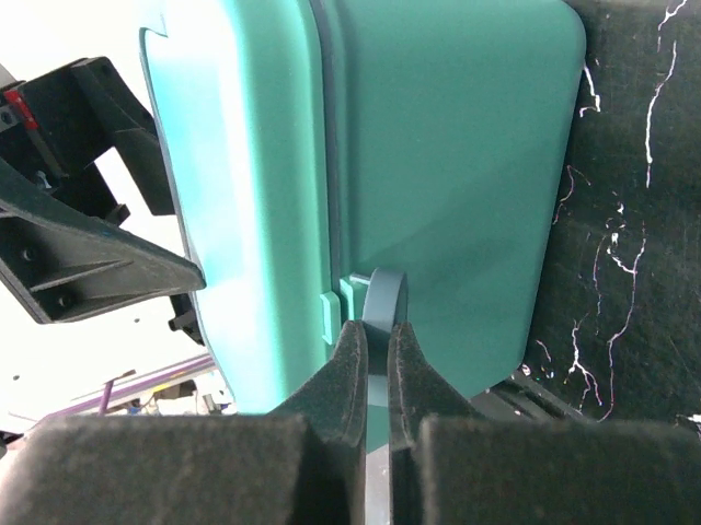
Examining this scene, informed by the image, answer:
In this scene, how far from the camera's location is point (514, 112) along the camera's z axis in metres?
0.182

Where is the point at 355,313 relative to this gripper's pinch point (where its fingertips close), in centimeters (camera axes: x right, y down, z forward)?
(-0.8, -0.3, 1.7)

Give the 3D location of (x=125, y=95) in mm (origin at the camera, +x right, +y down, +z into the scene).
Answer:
(-134, -100, 294)

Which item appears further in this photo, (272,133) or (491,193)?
(491,193)

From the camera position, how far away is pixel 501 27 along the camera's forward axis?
0.166 metres

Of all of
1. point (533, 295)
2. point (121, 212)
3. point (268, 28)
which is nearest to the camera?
point (268, 28)

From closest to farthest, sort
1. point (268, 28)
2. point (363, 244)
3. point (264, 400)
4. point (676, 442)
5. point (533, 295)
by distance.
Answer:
point (676, 442) < point (268, 28) < point (363, 244) < point (264, 400) < point (533, 295)

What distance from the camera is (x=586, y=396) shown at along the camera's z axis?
242 mm

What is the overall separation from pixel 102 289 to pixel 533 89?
22.9 centimetres

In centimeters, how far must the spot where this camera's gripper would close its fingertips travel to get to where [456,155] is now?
7.3

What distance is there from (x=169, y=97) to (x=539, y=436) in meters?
0.212

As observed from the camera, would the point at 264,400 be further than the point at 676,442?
Yes

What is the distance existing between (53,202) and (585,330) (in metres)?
0.264

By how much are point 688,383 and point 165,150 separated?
0.265 metres

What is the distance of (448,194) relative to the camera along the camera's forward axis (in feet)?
0.594

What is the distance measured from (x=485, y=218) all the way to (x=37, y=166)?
0.237 m

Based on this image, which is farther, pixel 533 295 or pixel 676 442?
pixel 533 295

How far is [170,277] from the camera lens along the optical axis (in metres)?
0.246

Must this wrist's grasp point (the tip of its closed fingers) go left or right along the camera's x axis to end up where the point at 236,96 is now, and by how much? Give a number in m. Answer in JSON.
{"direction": "left", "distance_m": 0.040}

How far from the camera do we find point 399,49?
0.146 metres

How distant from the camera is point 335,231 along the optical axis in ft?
0.523

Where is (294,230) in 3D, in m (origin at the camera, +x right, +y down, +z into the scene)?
(-0.018, -0.010, 0.153)

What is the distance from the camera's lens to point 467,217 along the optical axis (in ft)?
0.633

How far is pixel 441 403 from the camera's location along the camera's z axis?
8.2 cm

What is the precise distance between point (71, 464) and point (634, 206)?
216mm

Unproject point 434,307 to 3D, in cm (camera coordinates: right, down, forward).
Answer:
(3.7, 2.0, 20.6)

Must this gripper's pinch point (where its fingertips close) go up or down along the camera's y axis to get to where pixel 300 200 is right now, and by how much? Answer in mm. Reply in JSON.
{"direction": "up", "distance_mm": 40}
